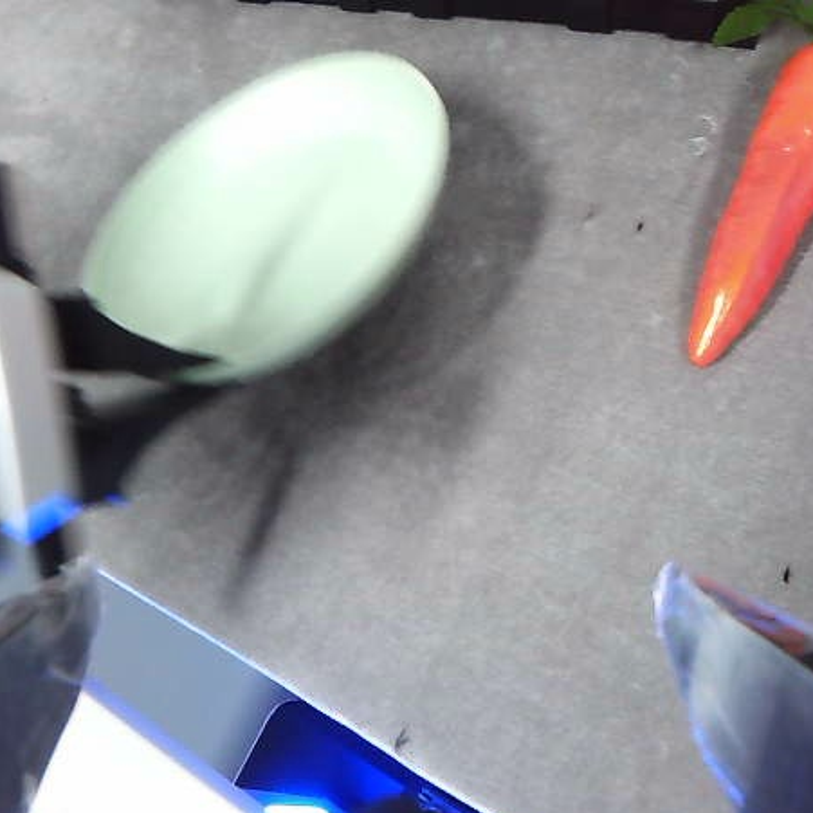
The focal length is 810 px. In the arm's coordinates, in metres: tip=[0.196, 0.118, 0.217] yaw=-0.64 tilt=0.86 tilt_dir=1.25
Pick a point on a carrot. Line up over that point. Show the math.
Carrot: pixel (777, 190)
Where the gripper would land: (563, 715)
Gap right in the image ≈ 0.104 m
Gap up in the image ≈ 0.188 m
Image right, in the arm's axes = (cos(yaw), sin(yaw)) = (cos(-0.64), sin(-0.64)) = (0.802, -0.597)
Image up, in the arm's axes = (-sin(yaw), cos(yaw)) = (0.597, 0.802)
Move = gap right × image right + gap up × image up = 0.104 × (0.802, -0.597) + 0.188 × (0.597, 0.802) = (0.196, 0.089) m
Goal = tip + move = (0.196, 0.118) + (0.196, 0.089) = (0.392, 0.207) m
Length of the move = √(0.196² + 0.089²) = 0.215 m
Lined up already (within 0.02 m)? 0.215 ≥ 0.02, so no
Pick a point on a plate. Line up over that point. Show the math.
Plate: pixel (273, 208)
Where the gripper would land: (563, 715)
Gap right in the image ≈ -0.126 m
Gap up in the image ≈ 0.251 m
Image right, in the arm's axes = (cos(yaw), sin(yaw)) = (cos(-0.64), sin(-0.64)) = (0.802, -0.597)
Image up, in the arm's axes = (-sin(yaw), cos(yaw)) = (0.597, 0.802)
Move = gap right × image right + gap up × image up = -0.126 × (0.802, -0.597) + 0.251 × (0.597, 0.802) = (0.049, 0.277) m
Goal = tip + move = (0.196, 0.118) + (0.049, 0.277) = (0.245, 0.395) m
Length of the move = √(0.049² + 0.277²) = 0.281 m
Lined up already (within 0.02 m)? 0.281 ≥ 0.02, so no
